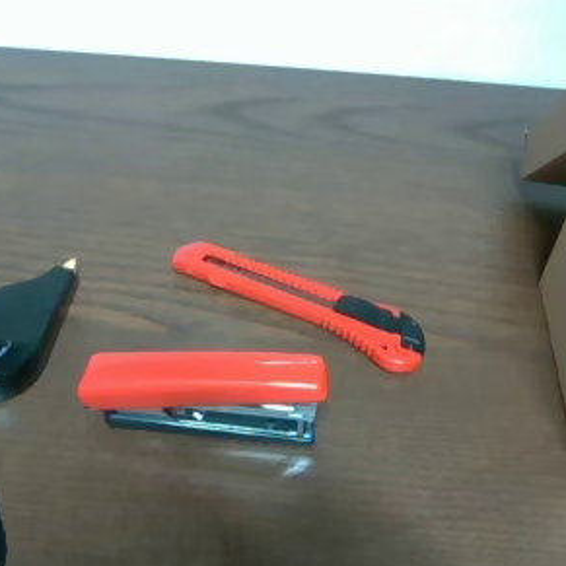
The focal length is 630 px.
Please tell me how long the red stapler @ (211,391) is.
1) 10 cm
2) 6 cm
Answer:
1) 10 cm
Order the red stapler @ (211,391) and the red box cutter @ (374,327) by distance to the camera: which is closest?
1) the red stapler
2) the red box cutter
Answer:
1) the red stapler
